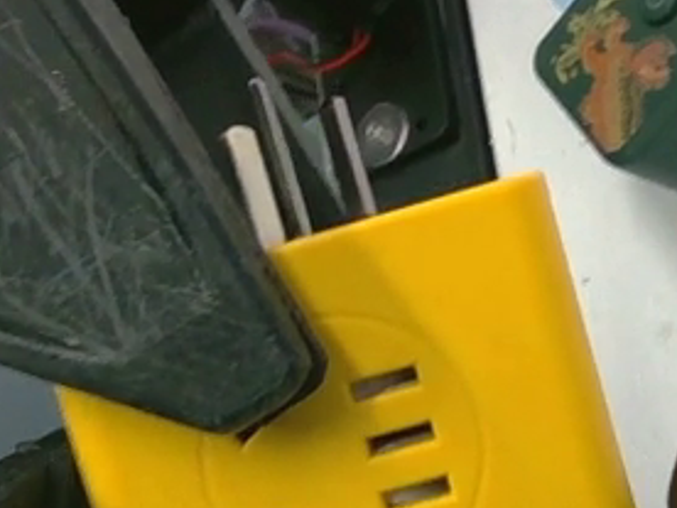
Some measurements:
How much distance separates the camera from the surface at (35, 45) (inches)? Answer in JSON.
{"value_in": 4}
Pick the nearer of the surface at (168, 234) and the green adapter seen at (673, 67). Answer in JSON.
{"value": "surface at (168, 234)"}
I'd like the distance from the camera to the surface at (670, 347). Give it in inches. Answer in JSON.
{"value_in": 15}
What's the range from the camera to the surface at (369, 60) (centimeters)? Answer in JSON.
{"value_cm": 50}
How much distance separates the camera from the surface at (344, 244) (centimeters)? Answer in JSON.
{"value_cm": 11}
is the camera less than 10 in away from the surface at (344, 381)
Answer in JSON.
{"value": true}
